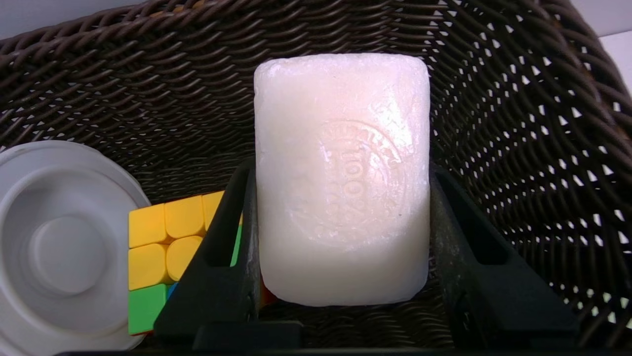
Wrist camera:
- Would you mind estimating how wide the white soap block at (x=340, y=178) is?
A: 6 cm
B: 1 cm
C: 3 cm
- A
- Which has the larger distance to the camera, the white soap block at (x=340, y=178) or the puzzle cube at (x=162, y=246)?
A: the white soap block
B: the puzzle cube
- B
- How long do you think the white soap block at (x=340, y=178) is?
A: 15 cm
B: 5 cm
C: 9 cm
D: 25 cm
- C
